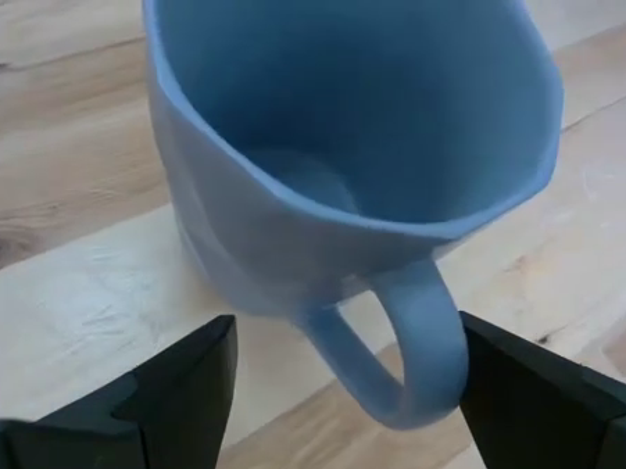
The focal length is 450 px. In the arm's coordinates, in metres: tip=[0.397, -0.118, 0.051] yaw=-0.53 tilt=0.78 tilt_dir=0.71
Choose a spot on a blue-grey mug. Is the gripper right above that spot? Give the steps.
Blue-grey mug: at (356, 115)
Where the gripper would land: (339, 332)
Gap right in the image: about 0.012 m
Gap up in the image: about 0.073 m
Image right, in the arm's axes = (cos(yaw), sin(yaw)) = (cos(-0.53), sin(-0.53)) = (0.863, -0.506)
Image up, in the arm's axes = (-sin(yaw), cos(yaw)) = (0.506, 0.863)
Move = gap right * image right + gap up * image up = 0.012 * (0.863, -0.506) + 0.073 * (0.506, 0.863) = (0.047, 0.057) m
New position = tip + move = (0.397, -0.118) + (0.047, 0.057) = (0.444, -0.061) m
Length of the move = sqrt(0.047^2 + 0.057^2) = 0.074 m
Lined up (within 0.02 m)? 0.074 >= 0.02, so no
